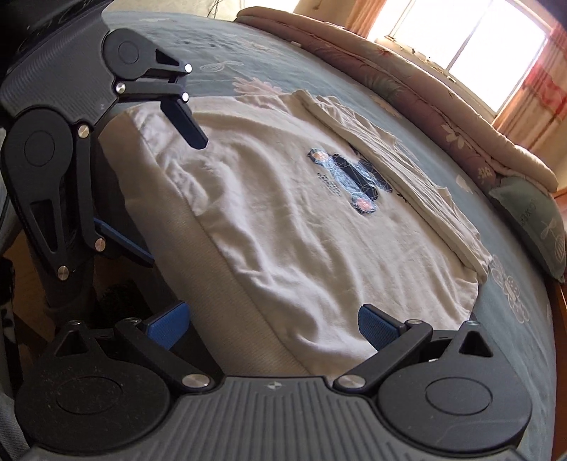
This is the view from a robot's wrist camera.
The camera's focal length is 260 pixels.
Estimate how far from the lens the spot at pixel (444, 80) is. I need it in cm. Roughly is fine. It's about 174 cm away.
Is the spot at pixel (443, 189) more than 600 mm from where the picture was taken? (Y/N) N
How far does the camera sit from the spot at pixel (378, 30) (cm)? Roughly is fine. Its depth is about 186 cm.
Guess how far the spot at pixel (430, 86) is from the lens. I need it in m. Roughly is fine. Maybe 0.76 m.
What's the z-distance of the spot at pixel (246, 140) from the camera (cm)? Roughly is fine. Close to 27 cm.
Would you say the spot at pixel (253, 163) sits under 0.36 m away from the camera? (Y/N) Y
